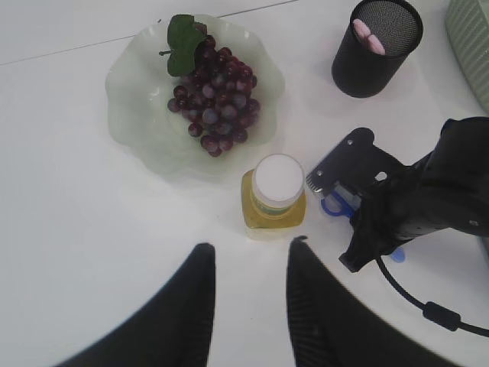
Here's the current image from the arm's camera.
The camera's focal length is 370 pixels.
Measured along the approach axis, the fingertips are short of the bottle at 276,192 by 15.3 centimetres.
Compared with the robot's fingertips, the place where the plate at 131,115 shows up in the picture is higher.
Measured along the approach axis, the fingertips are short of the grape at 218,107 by 33.4 centimetres.
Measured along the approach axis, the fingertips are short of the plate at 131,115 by 36.9 centimetres.
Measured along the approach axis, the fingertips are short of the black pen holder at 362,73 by 37.5 centimetres.
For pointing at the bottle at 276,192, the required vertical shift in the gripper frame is down.
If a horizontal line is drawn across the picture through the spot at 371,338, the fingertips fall above it.
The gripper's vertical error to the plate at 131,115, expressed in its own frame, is 3.3 centimetres down.
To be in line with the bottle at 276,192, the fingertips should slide 2.1 centimetres to the right.
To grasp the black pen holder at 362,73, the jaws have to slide right.
